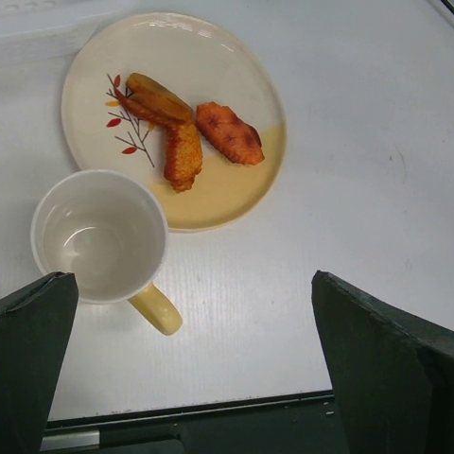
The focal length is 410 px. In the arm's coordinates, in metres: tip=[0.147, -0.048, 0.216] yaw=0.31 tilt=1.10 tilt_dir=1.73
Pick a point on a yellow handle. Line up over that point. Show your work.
Yellow handle: pixel (157, 310)
Spot straight below the gripper: (139, 301)
Gap right in the image ≈ 0.011 m
Gap up in the image ≈ -0.006 m
Image right, in the arm's axes = (cos(yaw), sin(yaw)) = (cos(0.31), sin(0.31)) = (0.952, 0.305)
Image up, in the arm's axes = (-sin(yaw), cos(yaw)) = (-0.305, 0.952)
Move = gap right * image right + gap up * image up = 0.011 * (0.952, 0.305) + (-0.006) * (-0.305, 0.952) = (0.012, -0.002) m
New position = tip + move = (0.147, -0.048) + (0.012, -0.002) = (0.159, -0.050) m
Distance to move = sqrt(0.012^2 + (-0.002)^2) = 0.012 m
Lined up already (within 0.02 m)? 0.012 < 0.02, so yes
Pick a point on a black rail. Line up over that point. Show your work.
Black rail: pixel (188, 416)
Spot straight below the gripper: (139, 301)
Gap right in the image ≈ 0.061 m
Gap up in the image ≈ -0.090 m
Image right, in the arm's axes = (cos(yaw), sin(yaw)) = (cos(0.31), sin(0.31)) = (0.952, 0.305)
Image up, in the arm's axes = (-sin(yaw), cos(yaw)) = (-0.305, 0.952)
Move = gap right * image right + gap up * image up = 0.061 * (0.952, 0.305) + (-0.090) * (-0.305, 0.952) = (0.086, -0.067) m
New position = tip + move = (0.147, -0.048) + (0.086, -0.067) = (0.233, -0.115) m
Distance to move = sqrt(0.086^2 + (-0.067)^2) = 0.109 m
Lined up already (within 0.02 m)? 0.109 >= 0.02, so no
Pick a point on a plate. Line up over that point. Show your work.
Plate: pixel (197, 58)
Spot straight below the gripper: (139, 301)
Gap right in the image ≈ 0.060 m
Gap up in the image ≈ 0.235 m
Image right, in the arm's axes = (cos(yaw), sin(yaw)) = (cos(0.31), sin(0.31)) = (0.952, 0.305)
Image up, in the arm's axes = (-sin(yaw), cos(yaw)) = (-0.305, 0.952)
Move = gap right * image right + gap up * image up = 0.060 * (0.952, 0.305) + 0.235 * (-0.305, 0.952) = (-0.015, 0.242) m
New position = tip + move = (0.147, -0.048) + (-0.015, 0.242) = (0.132, 0.194) m
Distance to move = sqrt((-0.015)^2 + 0.242^2) = 0.242 m
Lined up already (within 0.02 m)? 0.242 >= 0.02, so no
